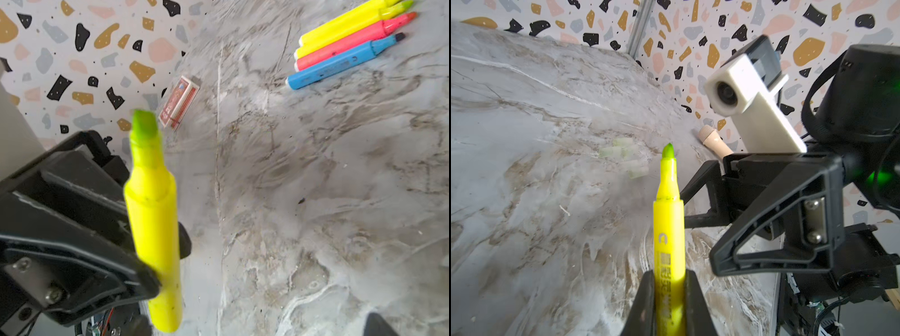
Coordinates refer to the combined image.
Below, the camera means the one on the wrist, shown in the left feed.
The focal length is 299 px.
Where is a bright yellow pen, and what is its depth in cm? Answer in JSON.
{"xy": [156, 228], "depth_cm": 9.4}
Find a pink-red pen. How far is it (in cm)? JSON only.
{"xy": [353, 44], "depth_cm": 27.7}
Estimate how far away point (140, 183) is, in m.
0.09
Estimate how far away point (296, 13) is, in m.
0.39
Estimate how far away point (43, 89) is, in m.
0.60
